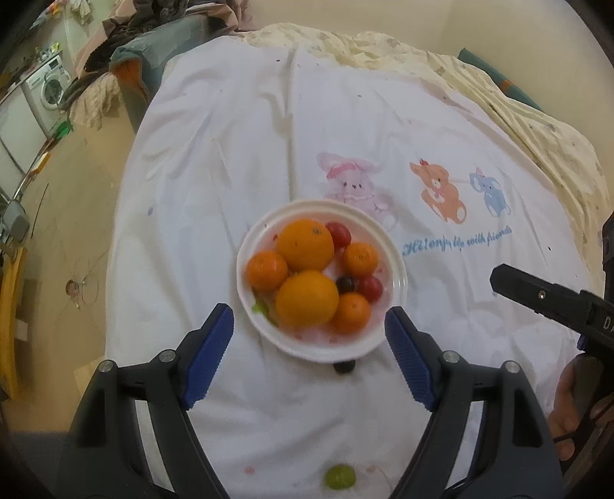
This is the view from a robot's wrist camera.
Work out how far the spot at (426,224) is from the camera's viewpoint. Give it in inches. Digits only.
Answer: 12.6
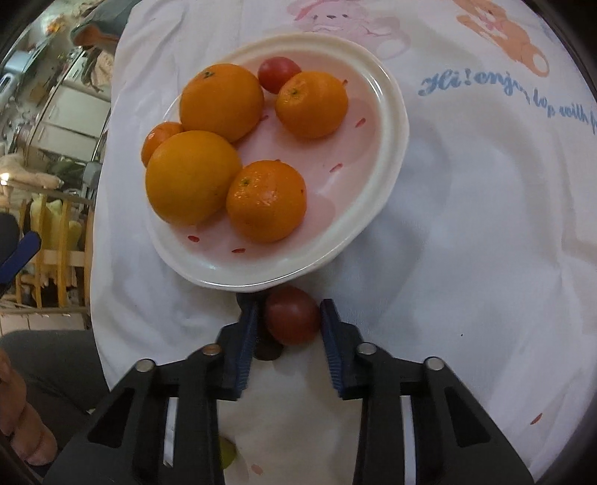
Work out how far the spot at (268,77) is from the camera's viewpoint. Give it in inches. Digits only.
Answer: 4.9
